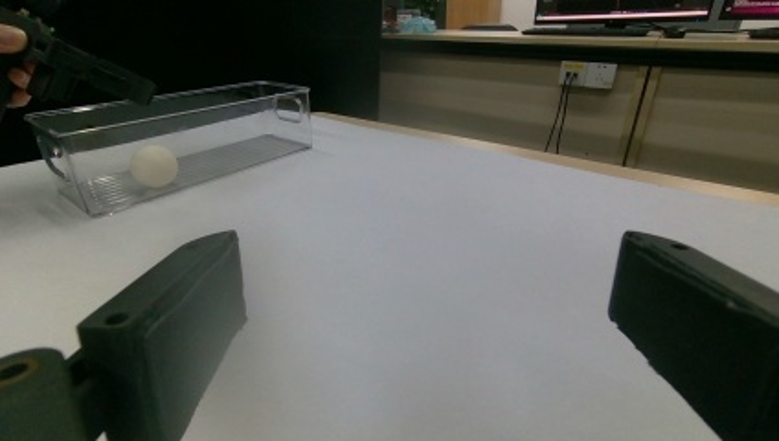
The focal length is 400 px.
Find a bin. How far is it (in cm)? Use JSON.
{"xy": [210, 120], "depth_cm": 38.3}
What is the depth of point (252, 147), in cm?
43.3
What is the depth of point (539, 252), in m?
0.279
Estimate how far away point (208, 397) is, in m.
0.178
